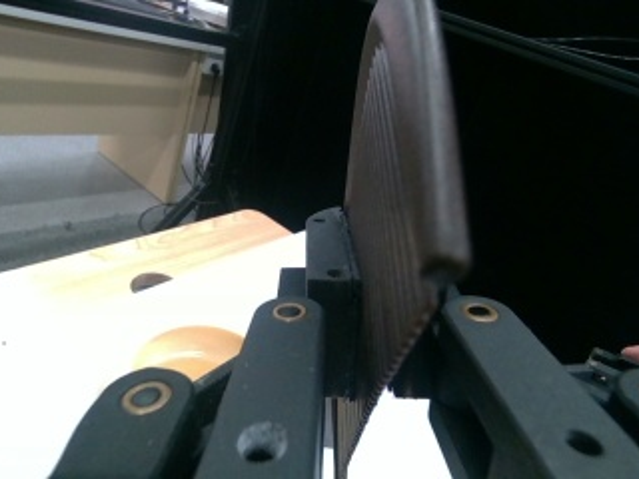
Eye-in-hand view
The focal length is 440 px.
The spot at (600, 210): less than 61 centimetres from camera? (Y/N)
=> N
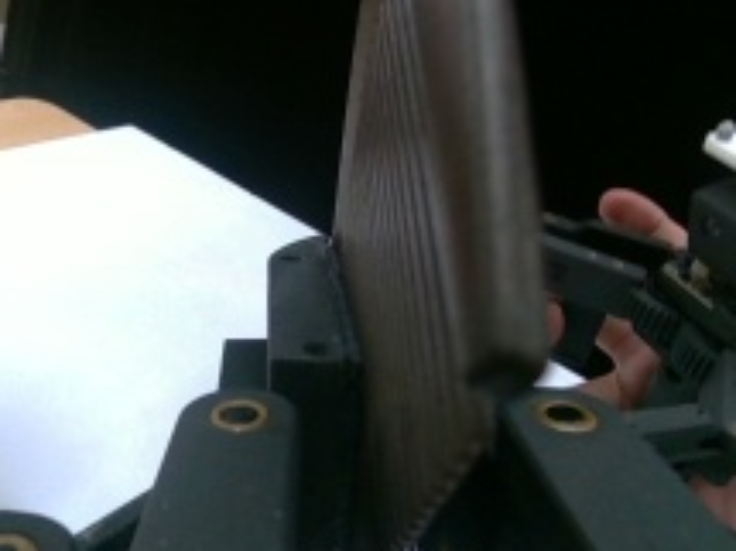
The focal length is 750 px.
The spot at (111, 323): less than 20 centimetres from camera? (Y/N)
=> N
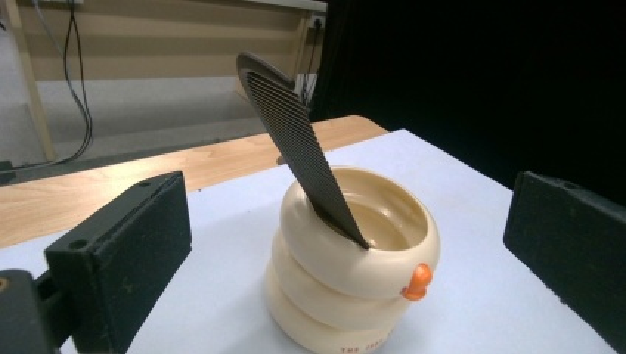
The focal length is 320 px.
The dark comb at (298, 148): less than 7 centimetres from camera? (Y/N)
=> N
